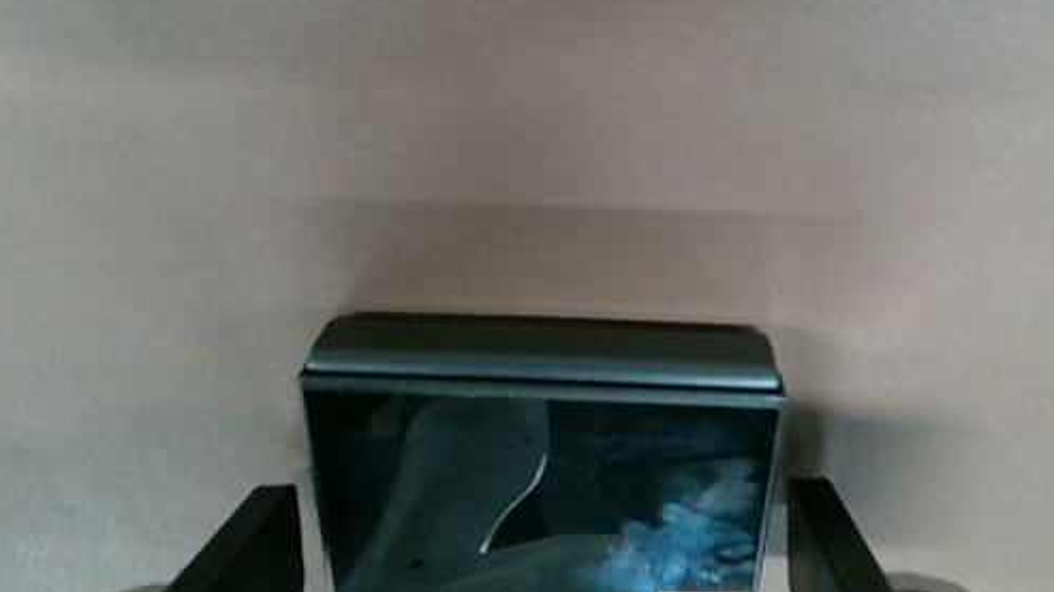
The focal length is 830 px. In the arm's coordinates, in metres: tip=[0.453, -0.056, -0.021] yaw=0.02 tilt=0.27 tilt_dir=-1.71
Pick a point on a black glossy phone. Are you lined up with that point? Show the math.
Black glossy phone: at (544, 535)
Going straight down, the gripper lands at: (544, 496)
Gap right in the image ≈ 0.003 m
Gap up in the image ≈ 0.019 m (measured in the arm's xy plane; from this camera angle, the point appears below the landing spot)
Image right, in the arm's axes = (cos(yaw), sin(yaw)) = (cos(0.02), sin(0.02)) = (1.000, 0.020)
Image up, in the arm's axes = (-sin(yaw), cos(yaw)) = (-0.020, 1.000)
Move = gap right × image right + gap up × image up = 0.003 × (1.000, 0.020) + 0.019 × (-0.020, 1.000) = (0.003, 0.019) m
Target = tip + move = (0.453, -0.056) + (0.003, 0.019) = (0.456, -0.037) m
Distance to move = √(0.003² + 0.019²) = 0.019 m
Lined up (within 0.02 m)? 0.019 < 0.02, so yes
